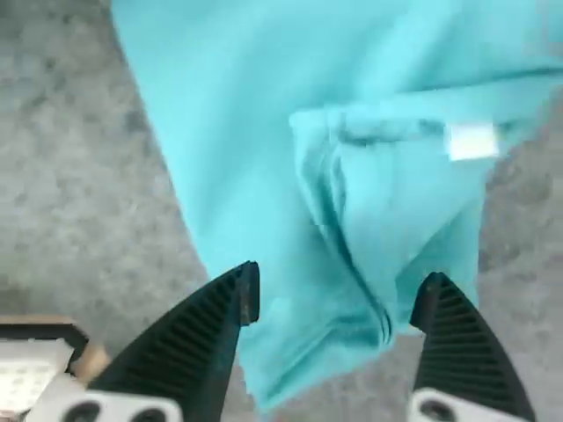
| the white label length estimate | 2 centimetres |
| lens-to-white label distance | 15 centimetres |
